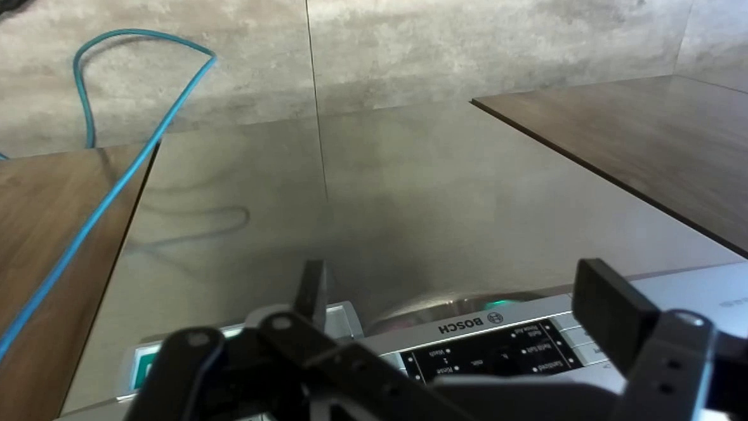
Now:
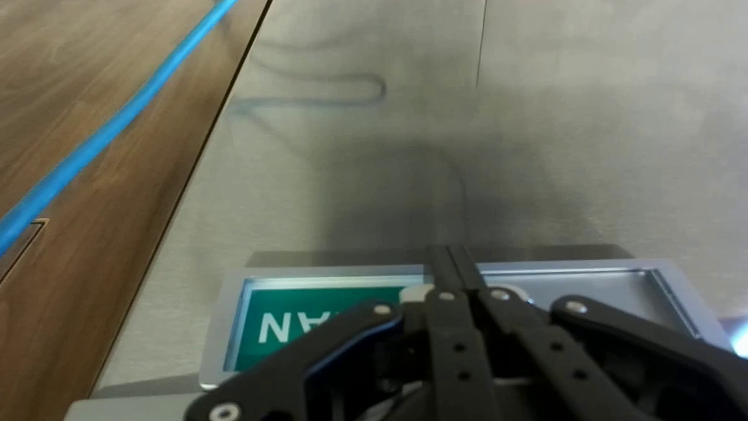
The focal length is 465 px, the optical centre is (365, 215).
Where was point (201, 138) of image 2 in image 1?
[104, 279]
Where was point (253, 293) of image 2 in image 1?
[141, 356]
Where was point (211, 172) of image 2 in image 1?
[113, 299]
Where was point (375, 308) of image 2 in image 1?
[189, 340]
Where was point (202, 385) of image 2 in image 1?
[117, 399]
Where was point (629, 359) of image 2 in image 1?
on the gripper
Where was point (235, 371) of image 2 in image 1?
[133, 389]
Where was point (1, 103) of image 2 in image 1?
out of view
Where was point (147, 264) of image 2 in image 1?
[77, 359]
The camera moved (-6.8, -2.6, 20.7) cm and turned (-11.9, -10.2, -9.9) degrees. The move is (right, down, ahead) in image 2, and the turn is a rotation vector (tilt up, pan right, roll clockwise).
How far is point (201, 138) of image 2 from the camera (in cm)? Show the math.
In image 1: (104, 279)
Lens distortion: small
Without the rotation = (104, 279) rotated by (11.9, 10.2, 9.9) degrees = (205, 145)
Disparity in y = 145 - 138 = 7 px, too small to triangulate
Depth by eye ≈ 30.7 cm
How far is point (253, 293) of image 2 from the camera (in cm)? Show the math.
In image 1: (141, 356)
Lens distortion: small
Without the rotation = (141, 356) rotated by (11.9, 10.2, 9.9) degrees = (230, 220)
Disparity in y = 220 - 293 = -73 px
Pixels from centre = 220 - 215 = 5 px
Depth = (focal length * move down - pixels from centre * move ahead) / disparity = (465 * (-2.6) - 5 * 20.7) / (-73) = (-1209 - 103.5) / (-73) = -1312.5 / (-73) = 18.0 cm
